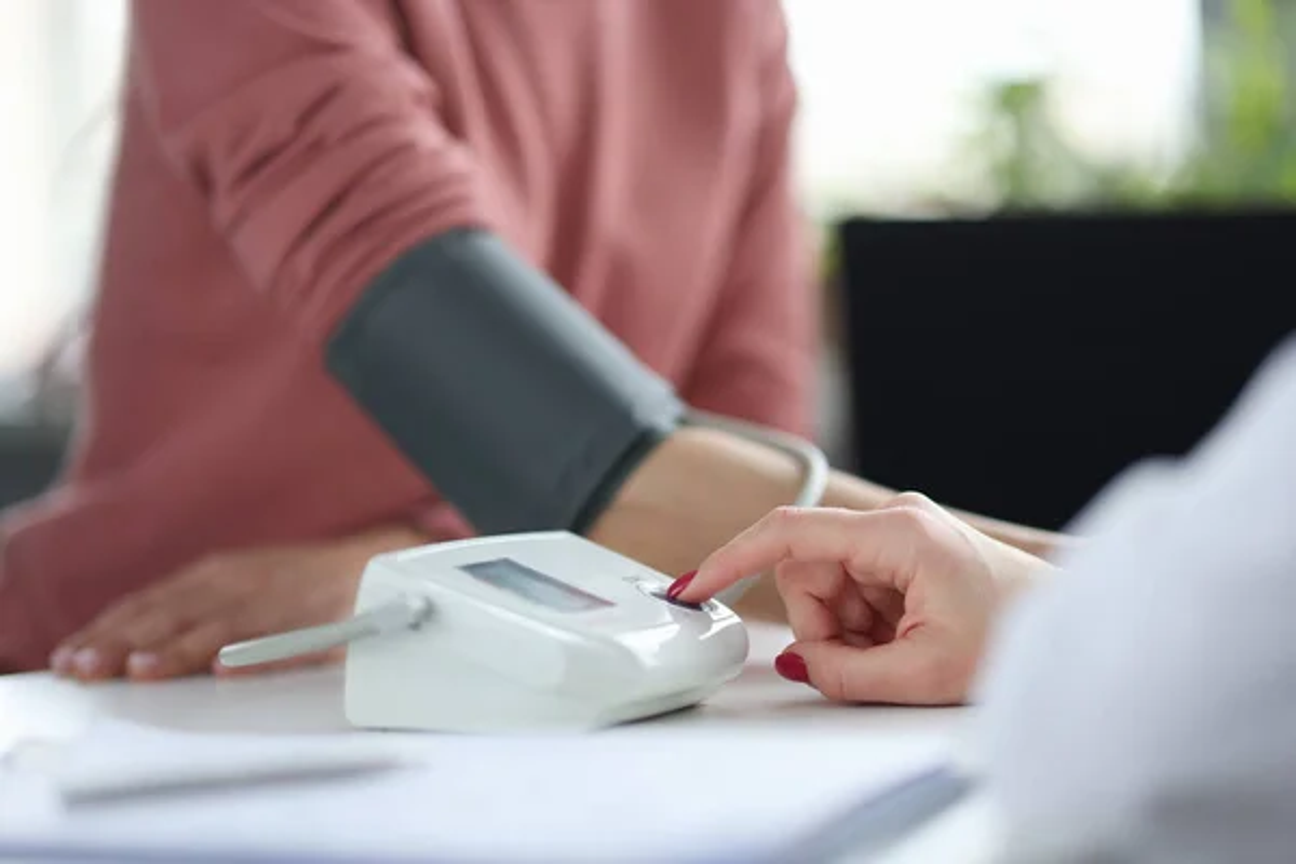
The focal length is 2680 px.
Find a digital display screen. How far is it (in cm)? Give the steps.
Location: (534, 586)
Endpoints: (461, 567), (610, 605)
Size in pixels = √((610 − 461)² + (605 − 567)²) = 154 px
Real size ≈ 5.3 cm
Distance from the camera = focal length × real size ÷ size in pixels = 2680 × 5.3 ÷ 154 = 92.2 cm
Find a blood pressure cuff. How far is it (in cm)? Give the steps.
Location: (500, 385)
Endpoints: (366, 294), (625, 476)
Size in pixels = √((625 − 366)² + (476 − 294)²) = 317 px
Real size ≈ 12.8 cm
Distance from the camera = focal length × real size ÷ size in pixels = 2680 × 12.8 ÷ 317 = 108.2 cm
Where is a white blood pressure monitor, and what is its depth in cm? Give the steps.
Location: (519, 640)
Endpoints: (221, 653), (744, 640)
Size in pixels = √((744 − 221)² + (653 − 640)²) = 523 px
Real size ≈ 17.6 cm
Distance from the camera = focal length × real size ÷ size in pixels = 2680 × 17.6 ÷ 523 = 90.2 cm
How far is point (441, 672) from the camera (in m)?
0.90
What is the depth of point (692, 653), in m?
0.91
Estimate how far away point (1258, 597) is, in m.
0.68
